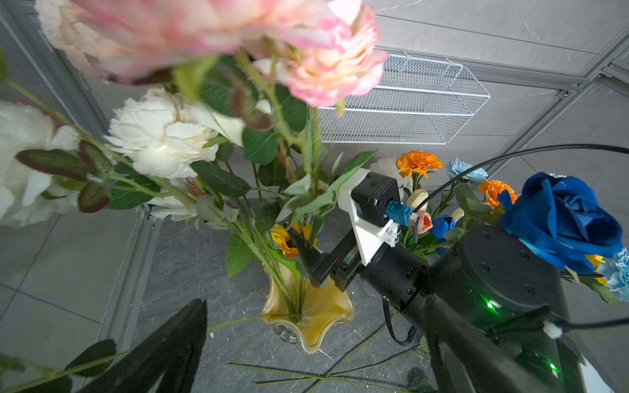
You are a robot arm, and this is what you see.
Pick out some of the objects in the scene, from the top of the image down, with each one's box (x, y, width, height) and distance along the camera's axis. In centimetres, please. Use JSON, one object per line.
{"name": "white artificial flower", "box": [105, 88, 114, 91], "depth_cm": 14.8}
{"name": "orange artificial flower", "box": [396, 151, 49, 27], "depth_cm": 37.8}
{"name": "light blue artificial flower", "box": [447, 159, 41, 27], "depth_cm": 38.1}
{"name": "pink artificial flower", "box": [417, 210, 16, 24], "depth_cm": 34.3}
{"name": "yellow vase", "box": [262, 265, 93, 89], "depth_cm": 37.0}

